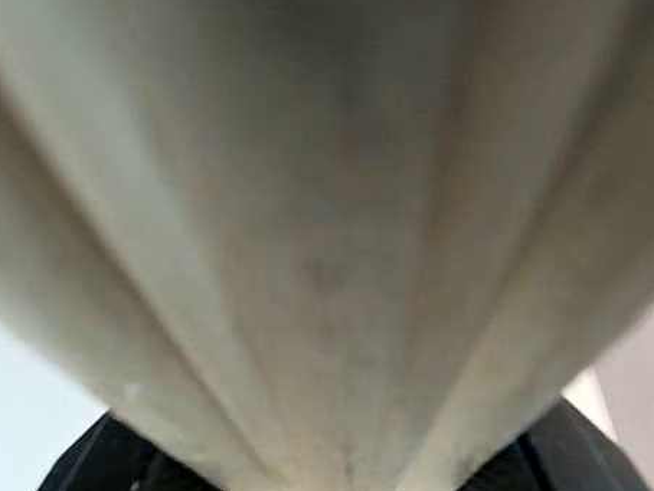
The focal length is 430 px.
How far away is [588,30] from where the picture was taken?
0.036 m

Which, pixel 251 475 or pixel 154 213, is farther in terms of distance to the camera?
pixel 251 475

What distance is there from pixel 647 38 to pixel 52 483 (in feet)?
0.259

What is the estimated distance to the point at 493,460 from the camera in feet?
0.202

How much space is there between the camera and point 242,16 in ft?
0.112

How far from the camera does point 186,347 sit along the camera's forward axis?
0.048 meters

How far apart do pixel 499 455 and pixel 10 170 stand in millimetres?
68

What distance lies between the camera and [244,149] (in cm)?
3.7

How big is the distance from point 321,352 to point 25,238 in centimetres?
3.2

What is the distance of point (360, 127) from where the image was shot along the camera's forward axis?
36 millimetres

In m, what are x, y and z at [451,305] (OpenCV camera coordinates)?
(0.013, 0.006, 0.045)

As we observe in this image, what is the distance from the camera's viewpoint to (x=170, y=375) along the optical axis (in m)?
0.051

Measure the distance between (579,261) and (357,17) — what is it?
3.1 centimetres

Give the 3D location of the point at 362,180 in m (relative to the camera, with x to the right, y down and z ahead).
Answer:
(0.003, -0.005, 0.038)

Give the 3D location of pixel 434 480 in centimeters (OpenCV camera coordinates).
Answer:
(1.7, 3.6, 6.4)

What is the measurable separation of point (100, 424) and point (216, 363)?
0.027m

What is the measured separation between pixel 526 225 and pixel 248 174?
2.6 cm

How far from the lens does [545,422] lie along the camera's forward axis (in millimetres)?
57

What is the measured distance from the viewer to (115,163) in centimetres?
3.9

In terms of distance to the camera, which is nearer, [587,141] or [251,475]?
[587,141]

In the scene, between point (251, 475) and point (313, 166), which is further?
point (251, 475)
